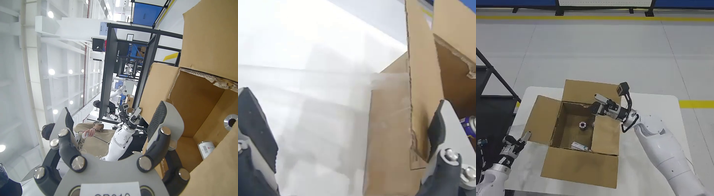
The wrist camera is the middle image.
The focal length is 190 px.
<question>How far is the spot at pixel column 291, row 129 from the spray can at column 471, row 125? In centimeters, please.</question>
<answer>Going straight from the spot at pixel column 291, row 129 to the spray can at column 471, row 125 covers 33.4cm.</answer>
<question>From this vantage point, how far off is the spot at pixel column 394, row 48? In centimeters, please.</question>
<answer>In this image, the depth of the spot at pixel column 394, row 48 is roughly 52.2cm.</answer>
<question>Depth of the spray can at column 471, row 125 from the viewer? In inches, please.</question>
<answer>The estimated depth of the spray can at column 471, row 125 from the camera is 14.4in.</answer>
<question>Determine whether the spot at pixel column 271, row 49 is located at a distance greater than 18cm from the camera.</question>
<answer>Yes</answer>
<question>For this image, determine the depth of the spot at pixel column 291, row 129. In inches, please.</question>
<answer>From where the picture was taken, the spot at pixel column 291, row 129 is about 10.9in away.</answer>
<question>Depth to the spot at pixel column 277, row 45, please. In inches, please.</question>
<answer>From the viewpoint of this photo, the spot at pixel column 277, row 45 is 12.6in away.</answer>
